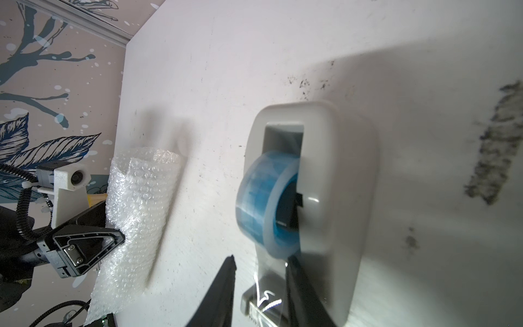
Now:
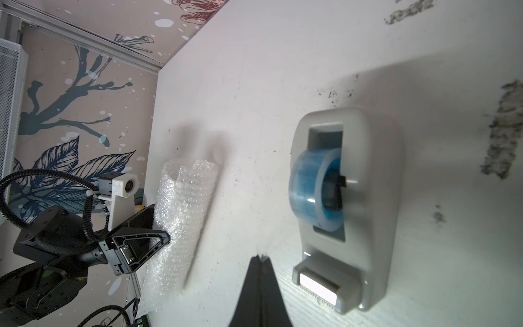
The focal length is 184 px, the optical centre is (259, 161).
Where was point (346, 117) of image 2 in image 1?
[308, 116]
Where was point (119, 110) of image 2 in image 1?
[79, 86]
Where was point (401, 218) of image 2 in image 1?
[370, 238]
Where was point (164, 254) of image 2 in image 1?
[118, 255]
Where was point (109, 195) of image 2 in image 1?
[51, 188]
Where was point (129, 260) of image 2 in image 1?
[76, 262]
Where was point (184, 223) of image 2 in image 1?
[140, 221]
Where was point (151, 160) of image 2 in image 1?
[118, 145]
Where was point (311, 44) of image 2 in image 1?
[284, 20]
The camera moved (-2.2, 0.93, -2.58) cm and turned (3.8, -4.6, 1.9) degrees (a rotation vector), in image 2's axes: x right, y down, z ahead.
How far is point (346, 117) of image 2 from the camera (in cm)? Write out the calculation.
In image 1: (308, 116)
Lens distortion: small
Corrected for the turn = (308, 116) rotated by (-3.8, 4.6, -1.9) degrees = (322, 126)
Shift in x = 322 − 346 = -24 px
Pixels from centre = 322 − 259 = 63 px
Depth = (focal length × move right − pixels from centre × move ahead) / shift = (184 × (-2.2) − 63 × (-2.58)) / (-24) = (-404.8 − (-162.54)) / (-24) = -242.26 / (-24) = 10.1 cm
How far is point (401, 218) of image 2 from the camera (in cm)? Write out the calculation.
In image 1: (370, 238)
Lens distortion: small
Corrected for the turn = (370, 238) rotated by (-3.8, 4.6, -1.9) degrees = (398, 253)
Shift in y = 253 − 218 = 35 px
Pixels from centre = 253 − 161 = 92 px
Depth = (focal length × move down − pixels from centre × move ahead) / shift = (184 × 0.93 − 92 × (-2.58)) / 35 = (171.12 − (-237.36)) / 35 = 408.48 / 35 = 11.7 cm
